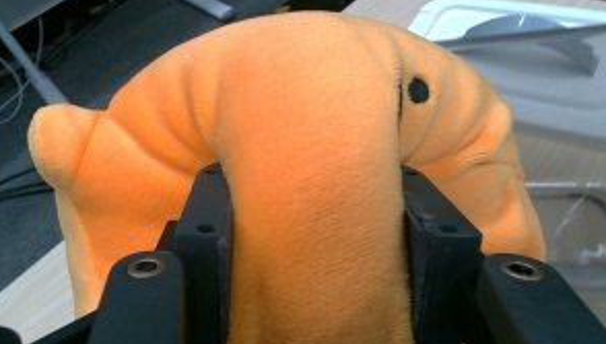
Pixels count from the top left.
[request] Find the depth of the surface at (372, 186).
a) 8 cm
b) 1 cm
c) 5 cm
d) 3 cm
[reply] a)
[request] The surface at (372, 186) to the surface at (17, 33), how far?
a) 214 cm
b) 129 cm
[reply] a)
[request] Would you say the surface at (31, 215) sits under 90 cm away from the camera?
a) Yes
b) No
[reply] b)
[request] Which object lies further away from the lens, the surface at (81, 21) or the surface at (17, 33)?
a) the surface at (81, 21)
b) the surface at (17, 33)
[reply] a)
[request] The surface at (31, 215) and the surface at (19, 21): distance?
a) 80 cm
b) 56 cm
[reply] a)
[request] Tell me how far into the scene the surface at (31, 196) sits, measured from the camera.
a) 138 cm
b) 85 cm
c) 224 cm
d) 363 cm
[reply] a)
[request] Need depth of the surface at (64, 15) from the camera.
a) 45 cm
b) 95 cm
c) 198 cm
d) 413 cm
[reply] c)
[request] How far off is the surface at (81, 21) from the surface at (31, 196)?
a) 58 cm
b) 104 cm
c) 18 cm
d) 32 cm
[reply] b)
